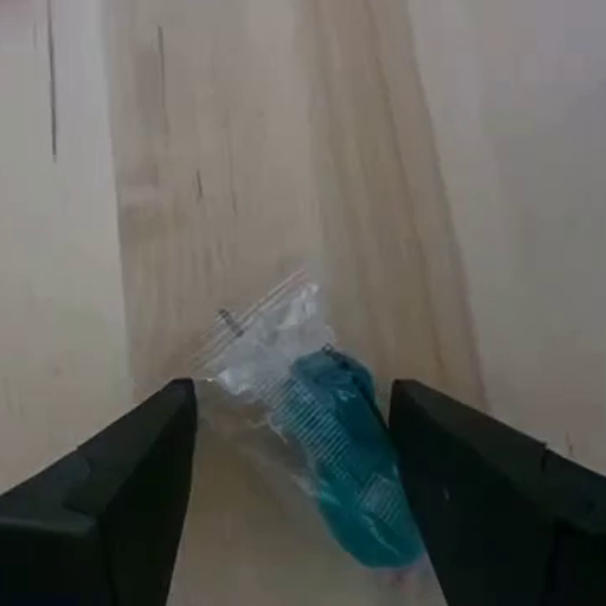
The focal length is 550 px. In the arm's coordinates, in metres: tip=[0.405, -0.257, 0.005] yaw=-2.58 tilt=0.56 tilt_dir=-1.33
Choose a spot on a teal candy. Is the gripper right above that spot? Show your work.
Teal candy: at (340, 455)
Where the gripper would land: (295, 403)
Offset right in the picture ≈ 0.006 m
Offset up in the picture ≈ -0.010 m
Picture right, in the arm's axes = (cos(yaw), sin(yaw)) = (cos(-2.58), sin(-2.58)) = (-0.846, -0.533)
Picture up, in the arm's axes = (-sin(yaw), cos(yaw)) = (0.533, -0.846)
Move = offset right × picture right + offset up × picture up = 0.006 × (-0.846, -0.533) + (-0.010) × (0.533, -0.846) = (-0.010, 0.005) m
Goal = tip + move = (0.405, -0.257) + (-0.010, 0.005) = (0.395, -0.252) m
Distance to move = √((-0.010)² + 0.005²) = 0.011 m
Lined up (within 0.02 m)? 0.011 < 0.02, so yes
